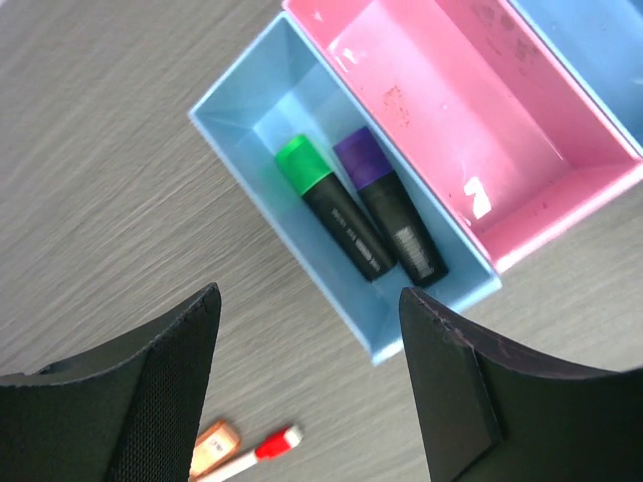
Q: which is deeper the spot at (x=397, y=336) or the light blue bin at pixel (x=241, y=151)
A: the light blue bin at pixel (x=241, y=151)
Q: Need the closer of the spot at (x=301, y=29) and the spot at (x=435, y=110) to the camera.
A: the spot at (x=301, y=29)
Q: Which sits further from the lens, the spot at (x=418, y=92) or the spot at (x=301, y=393)?
A: the spot at (x=301, y=393)
Q: How far from the light blue bin at pixel (x=241, y=151) is the spot at (x=301, y=29)? Round it.
A: 0.08 m
Q: Tell me the distance from the viewpoint to the spot at (x=374, y=214). Round it.
A: 0.25 m
Q: How far away from the viewer does the spot at (x=133, y=187) sit? Round it.
A: 0.31 m
